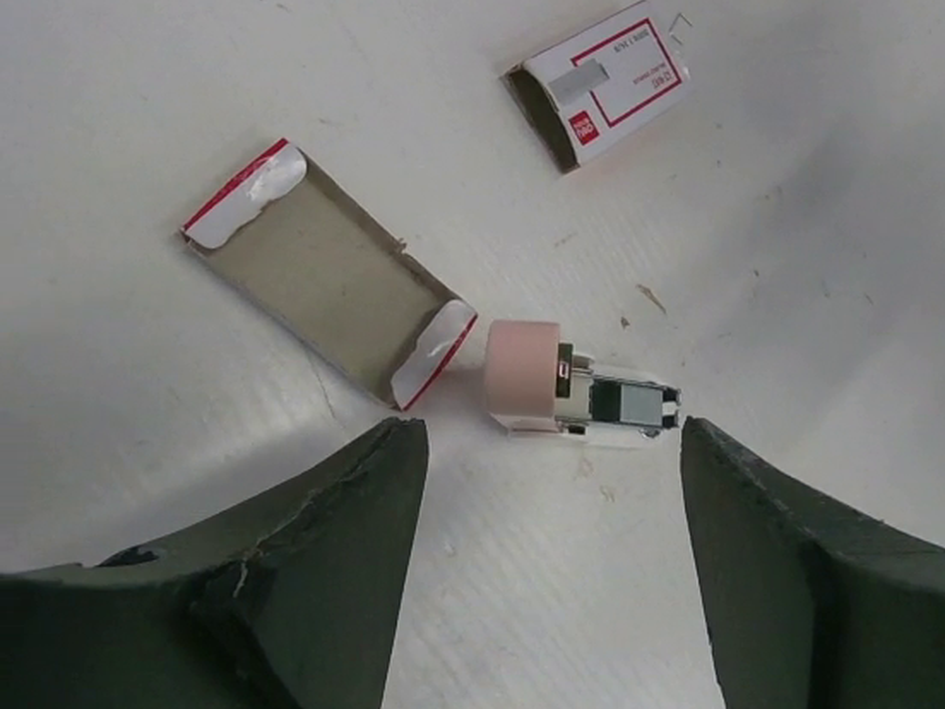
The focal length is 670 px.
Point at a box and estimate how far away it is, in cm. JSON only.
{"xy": [613, 76], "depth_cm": 23.7}
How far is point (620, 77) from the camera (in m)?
0.24
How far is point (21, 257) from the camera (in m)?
0.16
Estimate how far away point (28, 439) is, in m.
0.15
